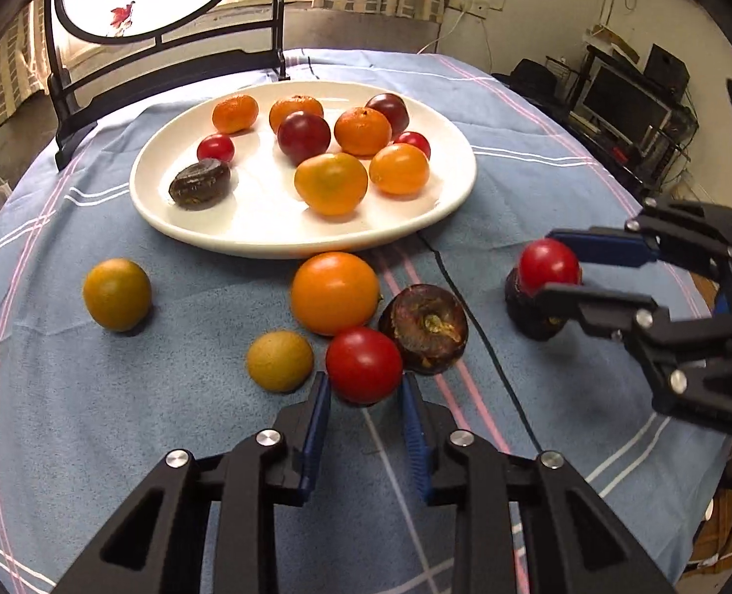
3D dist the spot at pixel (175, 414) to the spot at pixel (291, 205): 5.4 in.
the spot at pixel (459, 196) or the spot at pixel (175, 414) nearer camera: The spot at pixel (175, 414).
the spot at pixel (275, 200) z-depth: 7.1 in.
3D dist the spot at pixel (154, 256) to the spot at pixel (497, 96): 21.7 in.
